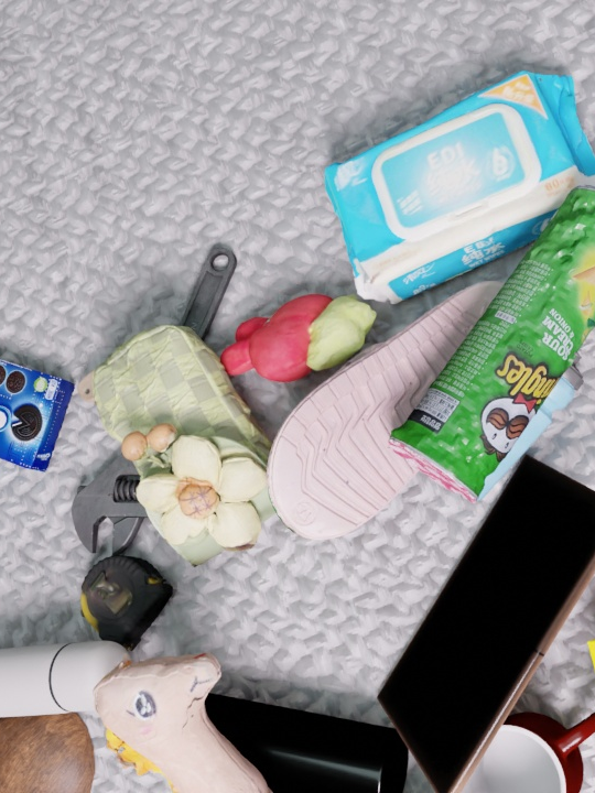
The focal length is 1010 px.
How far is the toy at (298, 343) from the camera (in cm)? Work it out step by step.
Edges: (223, 364), (375, 311)
True size ≈ 12.5 cm
Size in pixels = sqrt((375 - 223)^2 + (364 - 311)^2) = 161 px
Distance = focal length * true size / size in pixels = 1010 * 12.5 / 161 = 78.4 cm
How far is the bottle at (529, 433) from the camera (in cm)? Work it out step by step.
Edges: (577, 370), (482, 499)
True size ≈ 11.6 cm
Size in pixels = sqrt((577 - 482)^2 + (499 - 370)^2) = 160 px
Distance = focal length * true size / size in pixels = 1010 * 11.6 / 160 = 73.2 cm
